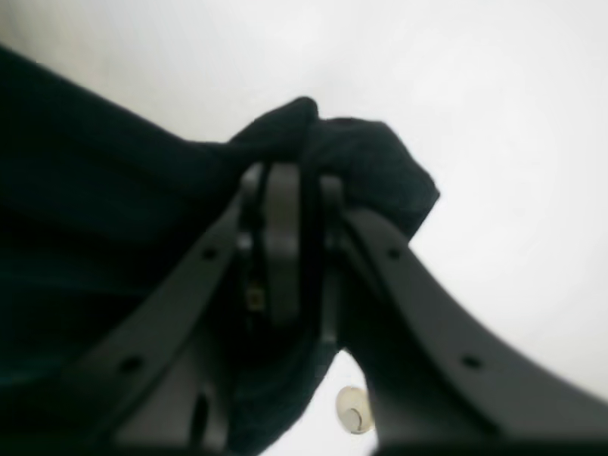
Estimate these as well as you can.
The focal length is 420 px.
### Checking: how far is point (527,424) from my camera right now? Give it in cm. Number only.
4.7

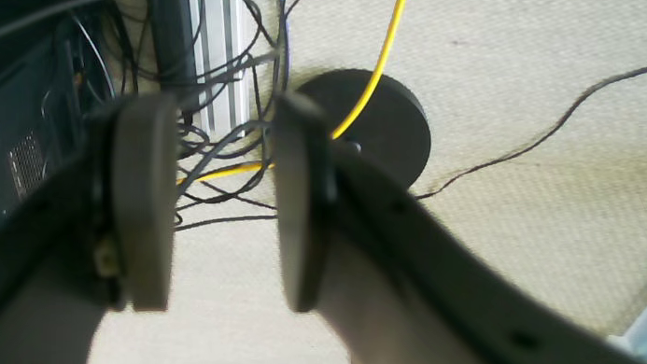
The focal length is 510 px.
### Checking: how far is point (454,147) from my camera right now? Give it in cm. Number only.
79.0

